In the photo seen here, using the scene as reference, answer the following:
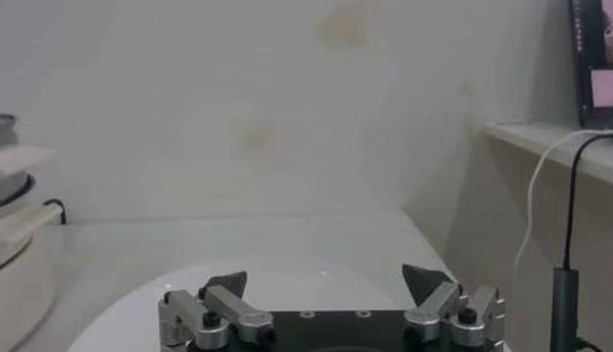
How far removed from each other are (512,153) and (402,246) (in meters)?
0.292

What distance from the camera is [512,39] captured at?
63.8cm

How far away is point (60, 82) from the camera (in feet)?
2.045

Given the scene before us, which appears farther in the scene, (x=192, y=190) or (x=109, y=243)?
(x=192, y=190)

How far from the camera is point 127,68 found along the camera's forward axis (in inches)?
24.44

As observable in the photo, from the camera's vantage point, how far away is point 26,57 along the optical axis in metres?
0.611

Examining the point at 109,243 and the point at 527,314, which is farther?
the point at 527,314

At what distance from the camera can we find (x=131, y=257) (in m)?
0.566

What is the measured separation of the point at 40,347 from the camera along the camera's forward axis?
1.279 feet

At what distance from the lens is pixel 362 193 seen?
70.0cm

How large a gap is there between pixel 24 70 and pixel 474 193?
0.789m

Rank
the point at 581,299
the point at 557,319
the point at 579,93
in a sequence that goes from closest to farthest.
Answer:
the point at 557,319, the point at 579,93, the point at 581,299

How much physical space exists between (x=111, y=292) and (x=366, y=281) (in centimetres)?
31.8

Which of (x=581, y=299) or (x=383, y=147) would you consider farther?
(x=581, y=299)

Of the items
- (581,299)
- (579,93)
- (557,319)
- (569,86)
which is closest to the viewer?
(557,319)

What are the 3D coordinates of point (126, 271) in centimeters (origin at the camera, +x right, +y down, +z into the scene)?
(-24.8, 13.2, 53.0)

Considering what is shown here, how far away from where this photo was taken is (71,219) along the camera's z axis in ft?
2.261

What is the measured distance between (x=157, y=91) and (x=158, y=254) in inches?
10.33

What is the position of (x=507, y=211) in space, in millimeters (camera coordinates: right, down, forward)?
(379, 67, 724)

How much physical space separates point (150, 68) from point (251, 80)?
0.161 m

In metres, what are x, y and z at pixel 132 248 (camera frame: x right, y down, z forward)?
(-0.268, 0.113, 0.595)

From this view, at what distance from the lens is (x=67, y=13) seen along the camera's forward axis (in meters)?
0.595

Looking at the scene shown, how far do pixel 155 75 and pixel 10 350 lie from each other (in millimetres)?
417
